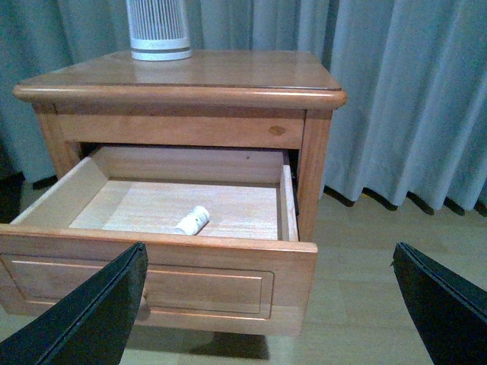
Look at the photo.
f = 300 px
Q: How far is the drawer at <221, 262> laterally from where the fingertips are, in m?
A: Best guess: 0.031m left.
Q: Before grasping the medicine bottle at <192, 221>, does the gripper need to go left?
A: yes
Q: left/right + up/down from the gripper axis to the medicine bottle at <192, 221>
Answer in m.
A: Move the gripper 0.085m left and 0.205m down.
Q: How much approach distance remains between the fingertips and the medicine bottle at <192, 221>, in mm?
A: 291mm or so.
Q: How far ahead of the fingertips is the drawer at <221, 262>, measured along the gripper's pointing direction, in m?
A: It's 0.148m.
